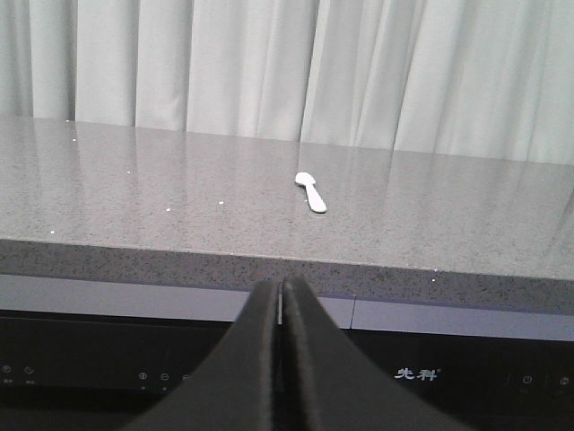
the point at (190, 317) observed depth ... 48.9 centimetres
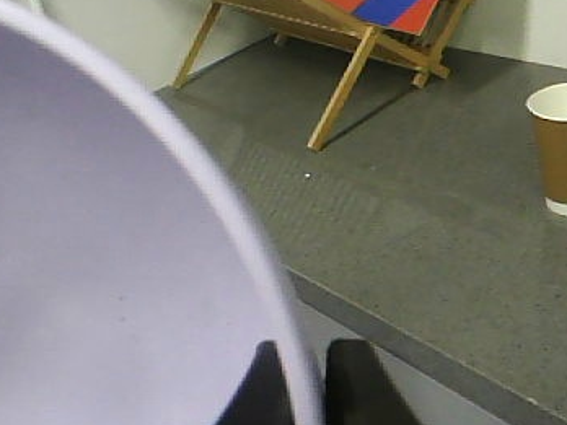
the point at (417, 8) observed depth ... 103.0 centimetres
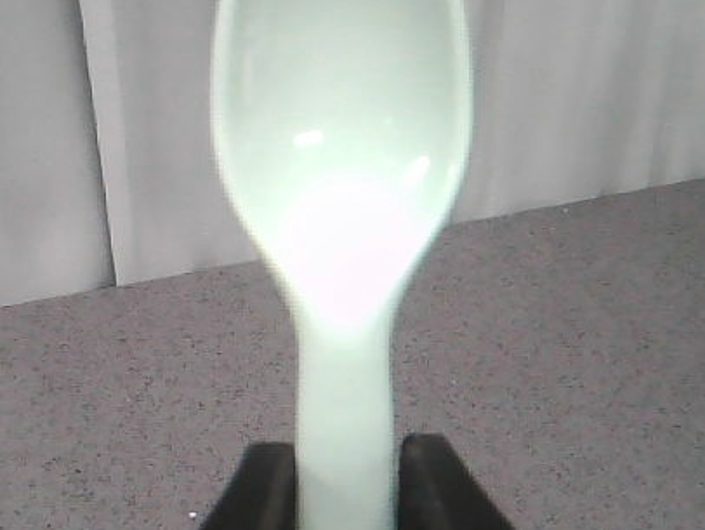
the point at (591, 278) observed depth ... 78.9 centimetres
